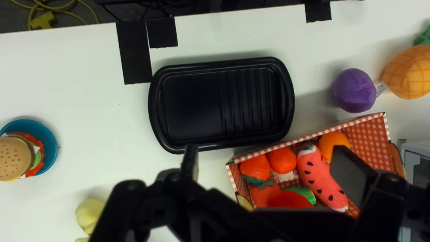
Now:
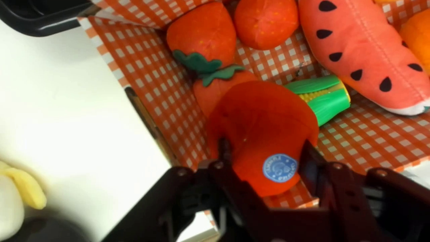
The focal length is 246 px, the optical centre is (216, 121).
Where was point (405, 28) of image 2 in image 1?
hidden
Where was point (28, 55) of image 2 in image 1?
[160, 157]
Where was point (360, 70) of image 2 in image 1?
[320, 189]
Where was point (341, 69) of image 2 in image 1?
[313, 187]
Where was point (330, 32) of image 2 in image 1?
[310, 172]
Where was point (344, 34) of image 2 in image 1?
[315, 174]
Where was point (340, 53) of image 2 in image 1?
[313, 181]
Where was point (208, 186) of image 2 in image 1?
on the gripper
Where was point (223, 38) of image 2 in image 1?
[265, 168]
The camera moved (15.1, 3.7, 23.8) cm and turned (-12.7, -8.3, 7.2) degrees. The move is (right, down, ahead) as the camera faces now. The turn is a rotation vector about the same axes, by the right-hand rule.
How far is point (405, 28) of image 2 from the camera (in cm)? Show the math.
In image 1: hidden, so can't triangulate
Depth ≈ 19.4 cm
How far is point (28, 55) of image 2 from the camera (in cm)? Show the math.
In image 1: (160, 157)
Lens distortion: small
With the camera's turn undone = (160, 157) rotated by (12.7, 8.3, -7.2) degrees = (198, 106)
Parallax in x = 198 - 28 = 170 px
Pixels from centre = 198 - 216 = -18 px
Depth = (focal length * move right - pixels from centre * move ahead) / parallax = (246 * 15.1 - (-18) * 23.8) / 170 = (3714.6 - (-428.4)) / 170 = 4143 / 170 = 24.4 cm
